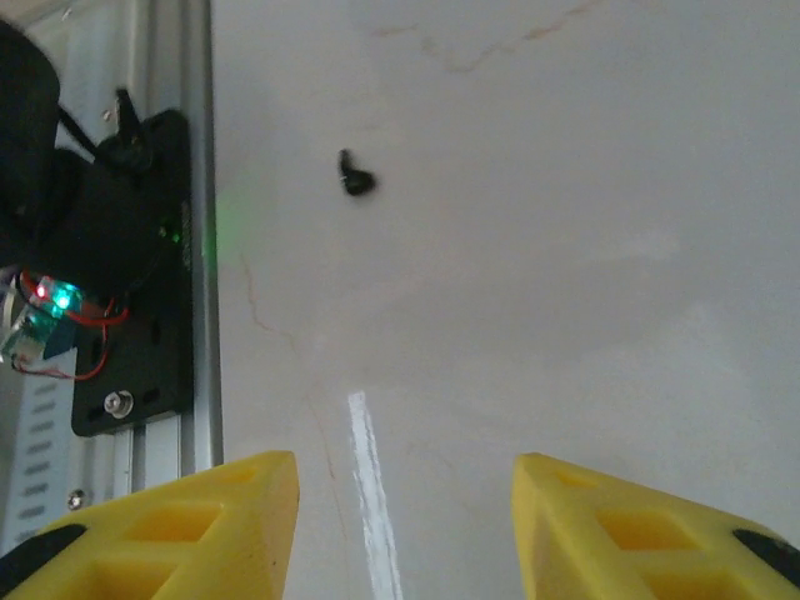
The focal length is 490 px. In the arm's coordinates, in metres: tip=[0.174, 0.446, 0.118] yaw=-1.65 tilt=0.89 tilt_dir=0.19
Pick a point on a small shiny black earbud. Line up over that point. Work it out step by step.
Small shiny black earbud: pixel (359, 181)
Where the gripper would land: (487, 485)
Offset right in the image ≈ -0.054 m
Offset up in the image ≈ 0.142 m
Image right, in the arm's axes = (cos(yaw), sin(yaw)) = (cos(-1.65), sin(-1.65)) = (-0.079, -0.997)
Image up, in the arm's axes = (-sin(yaw), cos(yaw)) = (0.997, -0.079)
Move = offset right * image right + offset up * image up = -0.054 * (-0.079, -0.997) + 0.142 * (0.997, -0.079) = (0.146, 0.043) m
Goal = tip + move = (0.174, 0.446) + (0.146, 0.043) = (0.320, 0.489) m
Distance to move = sqrt(0.146^2 + 0.043^2) = 0.152 m
Lined up before the move (within 0.02 m)? 0.152 >= 0.02, so no
